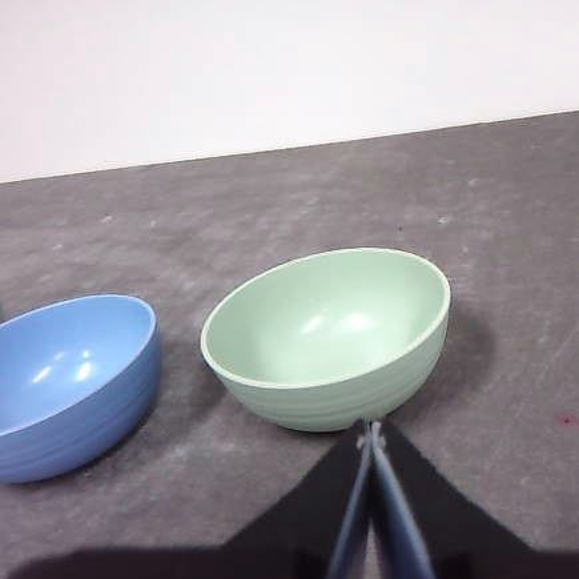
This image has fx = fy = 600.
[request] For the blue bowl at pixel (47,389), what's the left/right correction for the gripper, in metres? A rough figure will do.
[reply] 0.21 metres to the left.
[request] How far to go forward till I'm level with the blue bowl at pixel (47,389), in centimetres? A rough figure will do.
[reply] 23 centimetres.
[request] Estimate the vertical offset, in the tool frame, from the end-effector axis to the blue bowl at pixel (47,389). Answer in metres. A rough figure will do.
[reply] 0.11 metres down.
